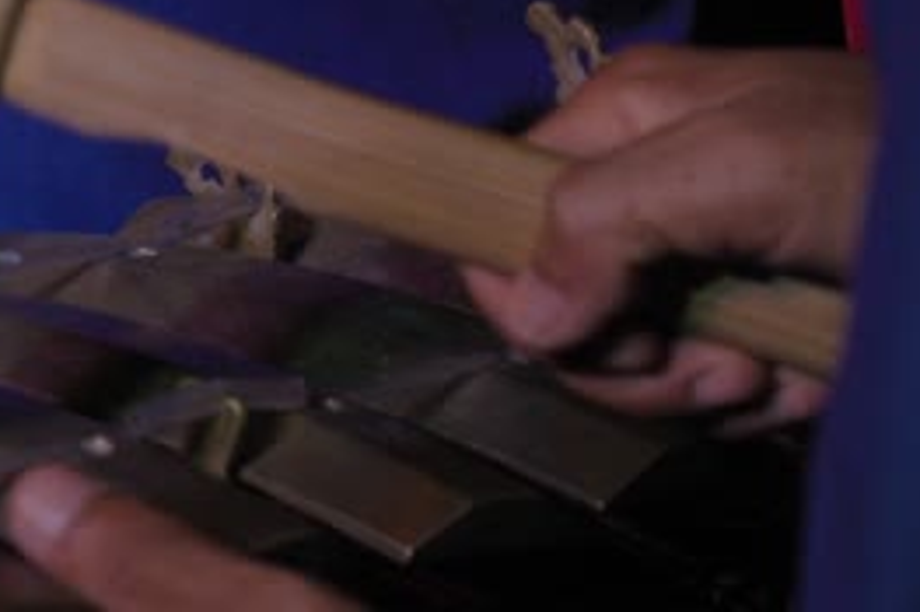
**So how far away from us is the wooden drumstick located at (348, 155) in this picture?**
0.840 m

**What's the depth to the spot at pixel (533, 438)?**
0.950 m

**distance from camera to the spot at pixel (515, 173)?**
0.846 m

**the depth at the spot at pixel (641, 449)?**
0.947 m

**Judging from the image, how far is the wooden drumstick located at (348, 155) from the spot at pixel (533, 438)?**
0.147 m

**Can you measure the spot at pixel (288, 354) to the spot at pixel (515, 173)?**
0.152 m

